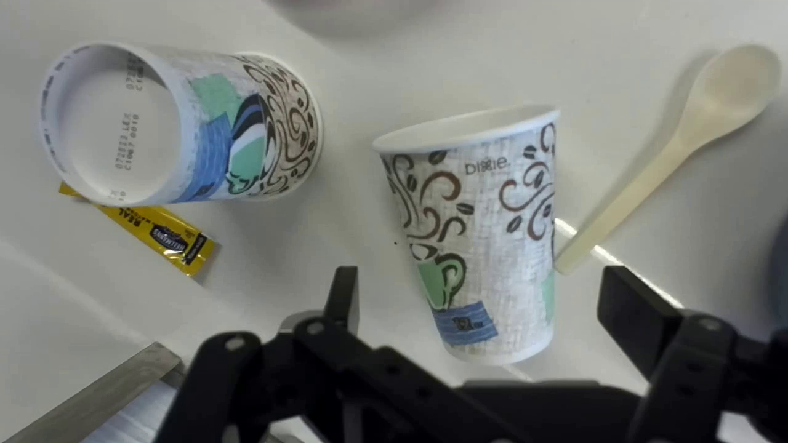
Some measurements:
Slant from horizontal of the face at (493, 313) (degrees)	11
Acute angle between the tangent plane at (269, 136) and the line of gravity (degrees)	5
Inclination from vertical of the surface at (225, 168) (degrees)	6
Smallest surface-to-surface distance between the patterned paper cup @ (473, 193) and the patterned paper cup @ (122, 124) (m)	0.037
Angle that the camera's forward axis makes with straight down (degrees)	15
